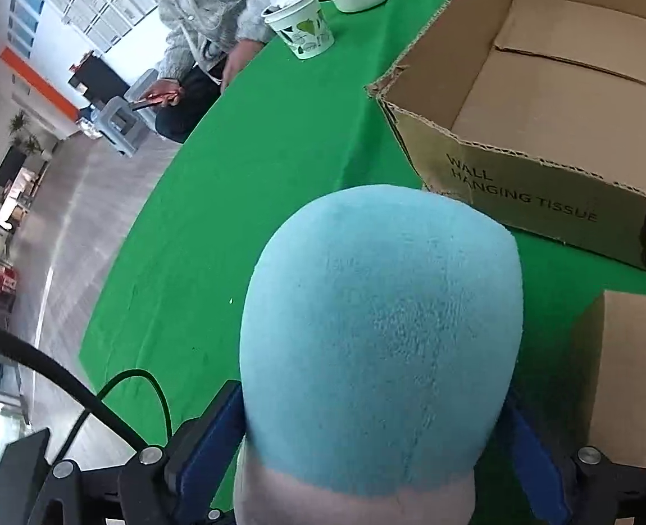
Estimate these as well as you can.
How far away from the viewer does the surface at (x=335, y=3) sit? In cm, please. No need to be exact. 42
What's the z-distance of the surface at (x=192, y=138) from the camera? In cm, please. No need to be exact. 43
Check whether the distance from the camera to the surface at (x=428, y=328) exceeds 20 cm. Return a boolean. false
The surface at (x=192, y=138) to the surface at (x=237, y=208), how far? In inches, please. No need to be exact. 8
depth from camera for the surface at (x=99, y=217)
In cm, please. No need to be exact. 245
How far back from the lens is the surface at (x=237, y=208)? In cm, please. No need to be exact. 31
